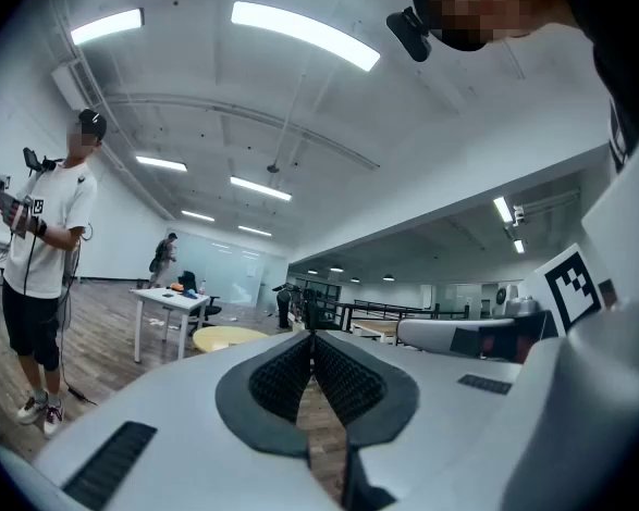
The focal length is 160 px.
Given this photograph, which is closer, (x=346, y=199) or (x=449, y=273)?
(x=346, y=199)

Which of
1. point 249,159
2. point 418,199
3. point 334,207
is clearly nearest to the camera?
point 418,199

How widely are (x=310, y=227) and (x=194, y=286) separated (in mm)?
3927

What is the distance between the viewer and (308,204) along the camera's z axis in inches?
200.61

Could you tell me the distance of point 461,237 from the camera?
4.561m

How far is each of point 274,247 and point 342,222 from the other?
4385 mm

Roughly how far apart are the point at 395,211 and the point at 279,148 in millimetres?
1949

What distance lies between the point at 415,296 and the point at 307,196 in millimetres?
6569

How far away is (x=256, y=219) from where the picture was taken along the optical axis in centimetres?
669.9

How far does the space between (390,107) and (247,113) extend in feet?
6.998

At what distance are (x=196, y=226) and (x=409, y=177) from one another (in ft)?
24.423

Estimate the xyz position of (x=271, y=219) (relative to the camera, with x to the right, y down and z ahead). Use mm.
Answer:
(-1979, -1513, 6527)

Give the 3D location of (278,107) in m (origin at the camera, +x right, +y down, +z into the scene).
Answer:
(-0.582, -2.174, 1.849)

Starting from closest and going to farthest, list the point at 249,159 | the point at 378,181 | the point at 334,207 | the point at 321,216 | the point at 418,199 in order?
1. the point at 418,199
2. the point at 378,181
3. the point at 249,159
4. the point at 334,207
5. the point at 321,216

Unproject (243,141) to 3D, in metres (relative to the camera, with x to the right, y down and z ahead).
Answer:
(-1.559, -2.359, 2.777)

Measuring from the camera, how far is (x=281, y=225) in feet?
23.319

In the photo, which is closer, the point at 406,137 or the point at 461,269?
the point at 406,137

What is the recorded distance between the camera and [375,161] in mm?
2712

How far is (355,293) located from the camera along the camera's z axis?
27.857 ft

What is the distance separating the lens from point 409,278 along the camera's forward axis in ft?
22.583

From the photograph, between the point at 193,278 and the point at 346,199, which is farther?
the point at 346,199

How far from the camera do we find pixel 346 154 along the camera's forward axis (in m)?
2.604

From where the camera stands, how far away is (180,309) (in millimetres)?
1252
